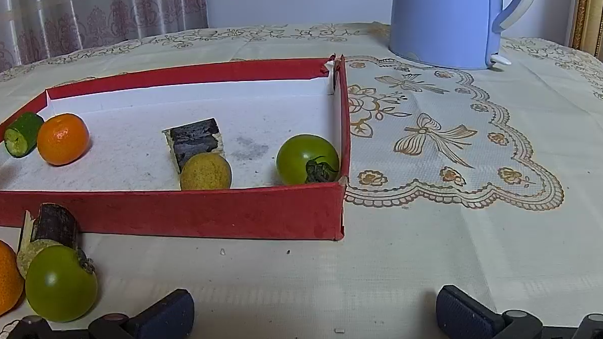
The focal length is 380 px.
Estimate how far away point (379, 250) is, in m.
0.181
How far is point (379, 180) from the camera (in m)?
0.228
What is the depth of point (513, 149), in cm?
26.0
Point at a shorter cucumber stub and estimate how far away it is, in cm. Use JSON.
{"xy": [23, 134], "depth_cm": 25.7}
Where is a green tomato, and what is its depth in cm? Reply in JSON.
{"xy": [307, 160], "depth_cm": 19.6}
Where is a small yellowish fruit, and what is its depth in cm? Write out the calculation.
Position in the image: (205, 171)
Endpoints: (181, 171), (231, 171)
Span in pixels = 231 - 181 = 50 px
True span ~ 2.8 cm
Distance = focal length * true span / span in pixels = 380 * 2.8 / 50 = 21.3 cm
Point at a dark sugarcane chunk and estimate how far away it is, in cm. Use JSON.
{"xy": [196, 140], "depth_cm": 21.0}
